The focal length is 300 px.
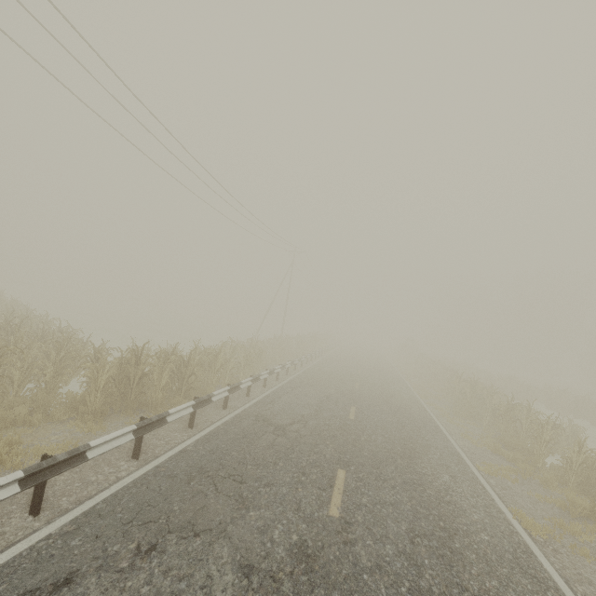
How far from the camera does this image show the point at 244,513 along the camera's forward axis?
15.9 feet

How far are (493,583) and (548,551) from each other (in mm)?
2339

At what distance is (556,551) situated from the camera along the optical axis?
5.74m

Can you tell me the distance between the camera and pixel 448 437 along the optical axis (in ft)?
36.5

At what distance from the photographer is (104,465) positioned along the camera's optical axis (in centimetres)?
593

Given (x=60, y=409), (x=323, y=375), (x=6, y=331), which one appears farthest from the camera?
(x=323, y=375)

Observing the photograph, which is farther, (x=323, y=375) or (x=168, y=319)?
(x=168, y=319)

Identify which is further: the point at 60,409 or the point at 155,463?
the point at 60,409

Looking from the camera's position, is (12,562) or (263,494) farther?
(263,494)

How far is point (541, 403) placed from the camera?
89.3 ft

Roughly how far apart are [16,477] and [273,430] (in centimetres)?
575

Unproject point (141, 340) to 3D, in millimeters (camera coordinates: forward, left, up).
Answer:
(25891, 13633, -3681)

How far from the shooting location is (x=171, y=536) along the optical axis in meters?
4.16

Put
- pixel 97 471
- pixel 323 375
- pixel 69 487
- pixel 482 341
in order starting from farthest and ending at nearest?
pixel 482 341
pixel 323 375
pixel 97 471
pixel 69 487

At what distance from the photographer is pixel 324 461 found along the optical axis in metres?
7.14

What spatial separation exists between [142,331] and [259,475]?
29122 millimetres

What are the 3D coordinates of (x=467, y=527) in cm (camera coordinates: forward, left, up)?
(563, -321, -434)
